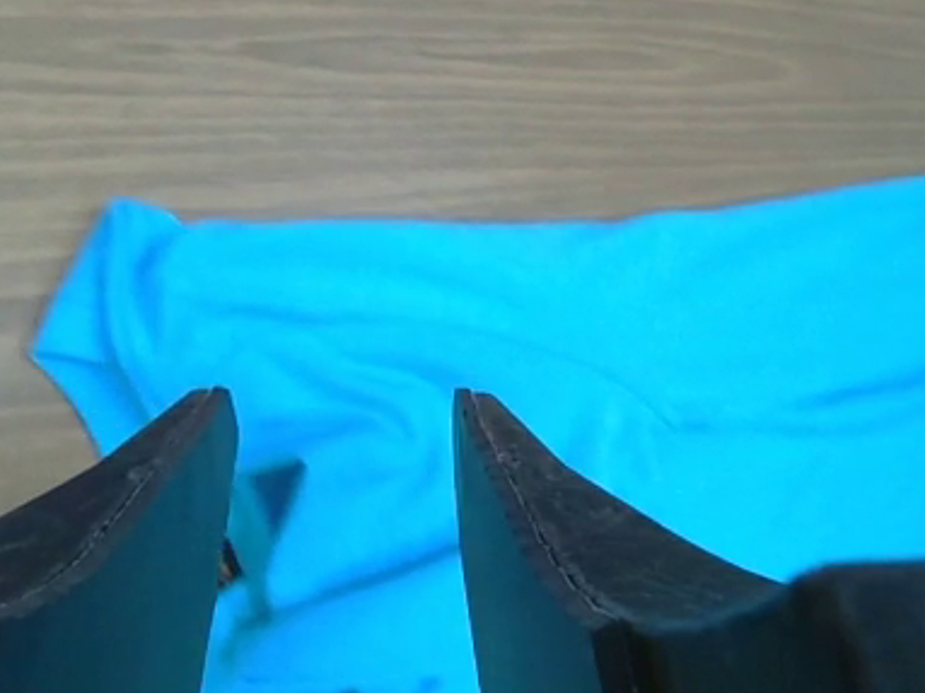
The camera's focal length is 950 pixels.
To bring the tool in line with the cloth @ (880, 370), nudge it right.
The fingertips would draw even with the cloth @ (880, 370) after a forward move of 175 mm.
